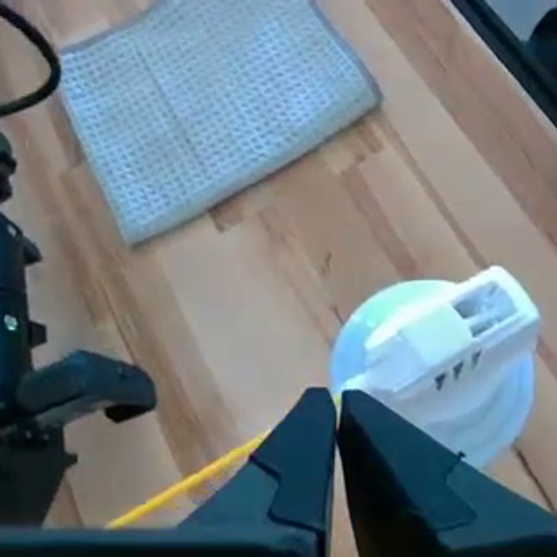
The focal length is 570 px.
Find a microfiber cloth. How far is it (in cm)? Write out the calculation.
Location: (212, 88)
Opposite edges: (87, 155), (332, 28)
Span in the image = √((332 − 87)² + (155 − 28)²) = 276 px
True span ≈ 21.6 cm
Depth = focal length × true span ÷ span in the image = 570 × 21.6 ÷ 276 = 44.6 cm
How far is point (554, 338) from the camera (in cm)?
33.3
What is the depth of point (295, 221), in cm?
38.8
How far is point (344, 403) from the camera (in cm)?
9.7
